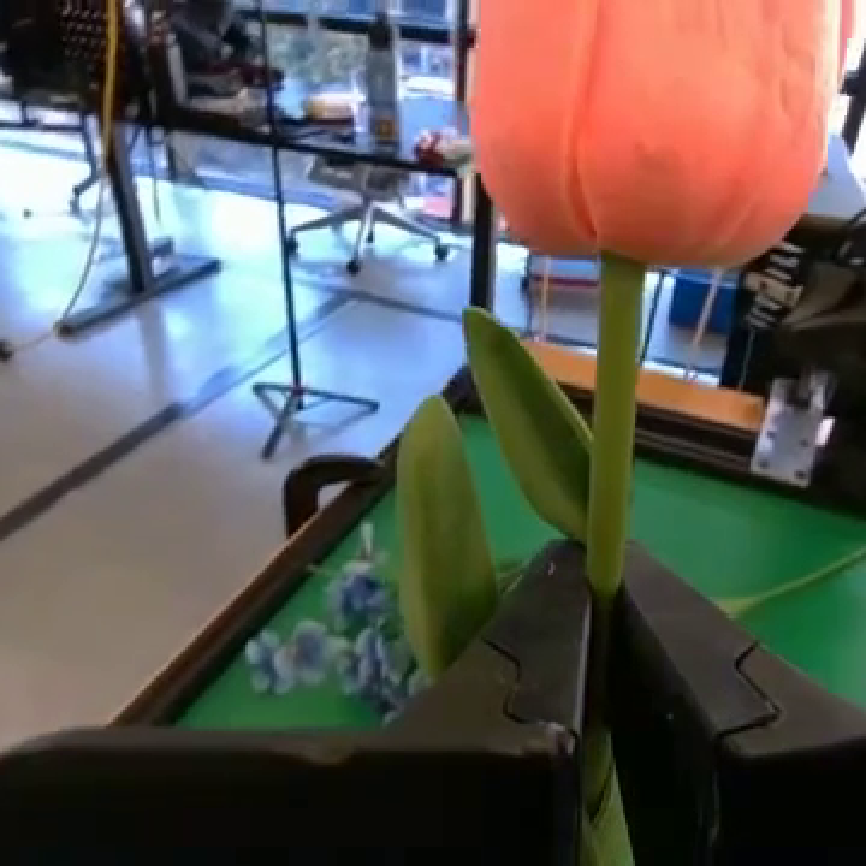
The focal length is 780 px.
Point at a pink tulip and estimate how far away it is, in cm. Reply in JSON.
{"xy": [650, 99], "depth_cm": 7.4}
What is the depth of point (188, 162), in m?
3.669
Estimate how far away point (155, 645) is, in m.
1.535
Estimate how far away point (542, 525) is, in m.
0.620
